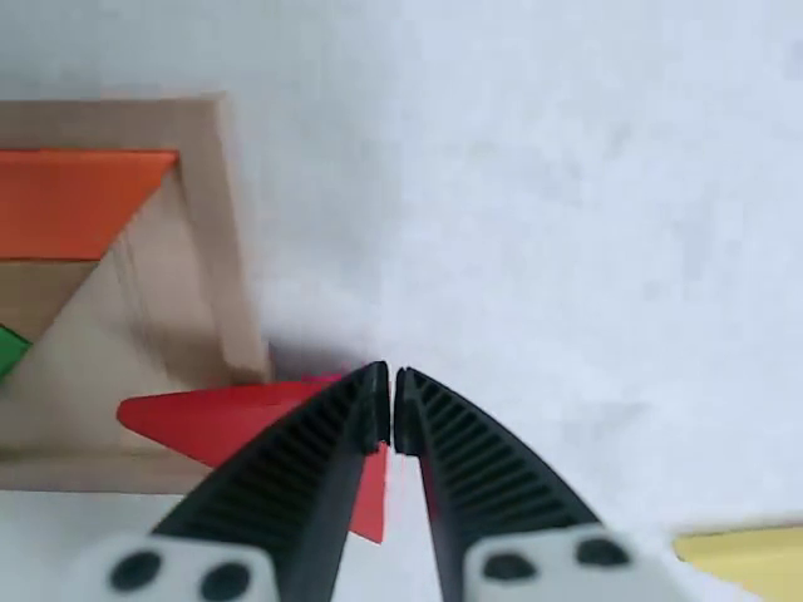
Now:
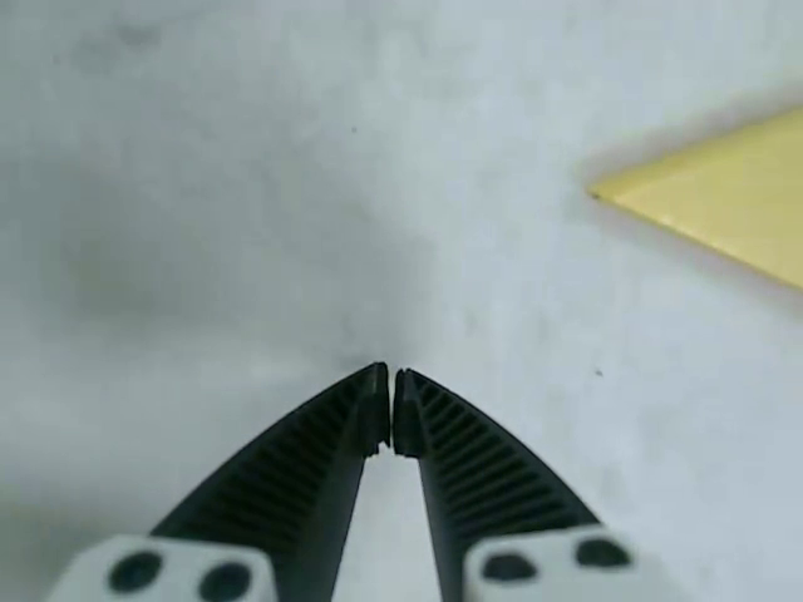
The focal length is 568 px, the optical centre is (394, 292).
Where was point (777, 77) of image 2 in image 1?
[776, 501]
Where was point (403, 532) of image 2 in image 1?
out of view
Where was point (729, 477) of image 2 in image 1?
out of view
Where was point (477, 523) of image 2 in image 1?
on the gripper
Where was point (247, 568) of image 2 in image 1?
on the gripper
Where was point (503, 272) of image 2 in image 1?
hidden
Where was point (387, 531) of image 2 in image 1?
out of view
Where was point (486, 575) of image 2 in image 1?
on the gripper
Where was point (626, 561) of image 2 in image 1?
on the gripper
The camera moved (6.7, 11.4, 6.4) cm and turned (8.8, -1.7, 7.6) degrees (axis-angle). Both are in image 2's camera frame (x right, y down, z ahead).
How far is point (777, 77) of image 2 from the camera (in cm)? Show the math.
In image 1: (776, 501)
Lens distortion: small
With the camera's turn undone = (776, 501) rotated by (-8.8, 1.7, -7.6) degrees = (860, 552)
Parallax in y = 552 − 77 = 475 px
Pixels from centre = 552 − 292 = 260 px
Depth = (focal length × move down − pixels from centre × move ahead) ÷ parallax = (568 × 11.4 − 260 × 6.4) ÷ 475 = (6475.2 − 1664) ÷ 475 = 4811.2 ÷ 475 = 10.1 cm
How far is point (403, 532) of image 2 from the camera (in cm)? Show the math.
In image 1: out of view, so can't triangulate
Estimated depth ≈ 15.2 cm
